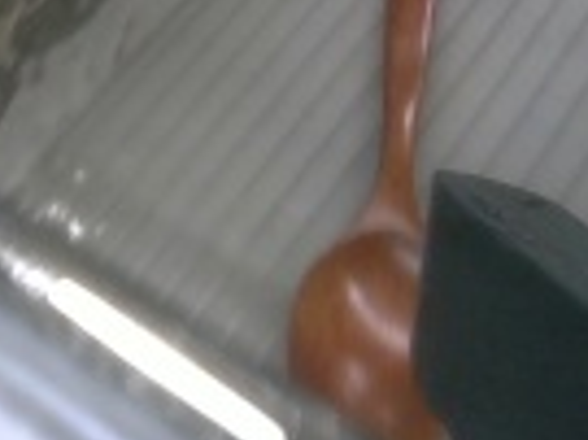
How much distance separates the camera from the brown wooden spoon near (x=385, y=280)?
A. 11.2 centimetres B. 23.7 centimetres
B
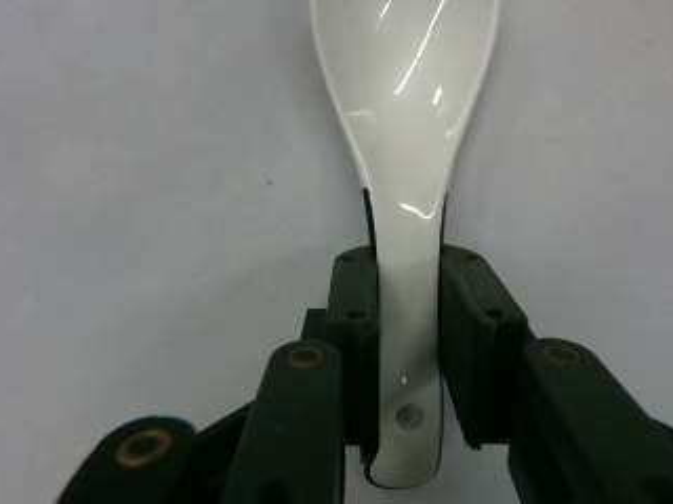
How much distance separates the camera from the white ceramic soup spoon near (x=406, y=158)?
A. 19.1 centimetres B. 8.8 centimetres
B
